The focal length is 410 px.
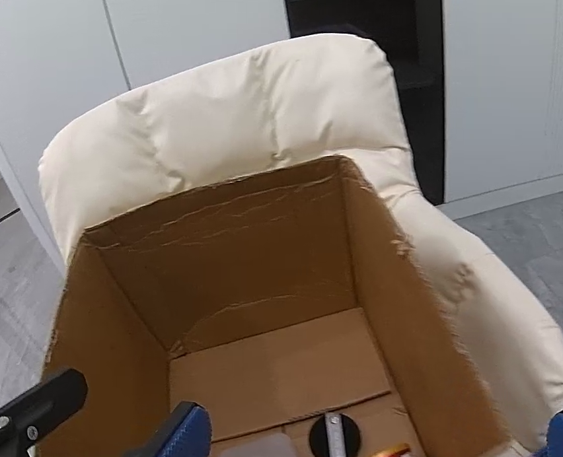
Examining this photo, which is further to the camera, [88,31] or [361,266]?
[88,31]

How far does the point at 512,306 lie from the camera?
31.9 centimetres

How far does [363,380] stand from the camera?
0.41 m

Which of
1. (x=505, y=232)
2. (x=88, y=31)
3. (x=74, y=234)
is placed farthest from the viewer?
(x=505, y=232)

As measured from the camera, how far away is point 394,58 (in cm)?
91.0

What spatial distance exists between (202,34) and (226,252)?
608 millimetres

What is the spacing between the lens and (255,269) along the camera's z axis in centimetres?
45.1

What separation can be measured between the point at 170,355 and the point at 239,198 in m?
0.24

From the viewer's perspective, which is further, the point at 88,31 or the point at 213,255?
the point at 88,31

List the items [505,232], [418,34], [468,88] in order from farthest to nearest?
1. [505,232]
2. [468,88]
3. [418,34]

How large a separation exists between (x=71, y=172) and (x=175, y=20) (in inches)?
18.68

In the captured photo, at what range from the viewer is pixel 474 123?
40.89 inches

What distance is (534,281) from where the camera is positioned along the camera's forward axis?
953 millimetres

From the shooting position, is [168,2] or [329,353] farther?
[168,2]

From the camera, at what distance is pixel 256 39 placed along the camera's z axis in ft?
2.78

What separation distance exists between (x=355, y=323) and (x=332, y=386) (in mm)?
90

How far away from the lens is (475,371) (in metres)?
0.18

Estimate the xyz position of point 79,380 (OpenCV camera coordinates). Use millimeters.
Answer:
(-89, 59, 149)

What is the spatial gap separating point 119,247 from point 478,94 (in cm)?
98.7

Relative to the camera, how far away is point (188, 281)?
0.45 meters

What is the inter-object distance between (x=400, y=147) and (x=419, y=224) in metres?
0.13

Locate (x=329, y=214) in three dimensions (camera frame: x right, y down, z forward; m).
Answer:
(0.049, -0.015, 0.415)

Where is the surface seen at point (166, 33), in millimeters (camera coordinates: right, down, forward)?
(-270, -430, 802)
